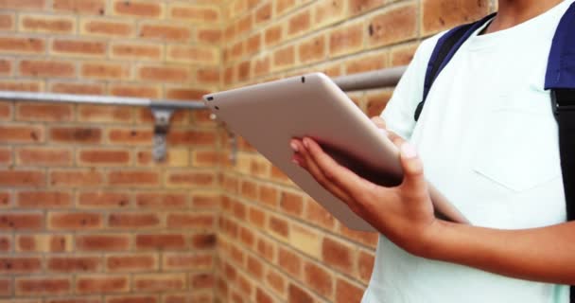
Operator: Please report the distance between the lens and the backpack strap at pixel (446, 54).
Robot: about 87.1 centimetres
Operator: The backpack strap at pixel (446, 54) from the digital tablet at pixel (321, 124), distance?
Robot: about 16.9 centimetres
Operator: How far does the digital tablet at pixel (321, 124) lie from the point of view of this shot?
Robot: about 78.4 centimetres
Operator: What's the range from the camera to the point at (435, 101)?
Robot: about 84.6 centimetres
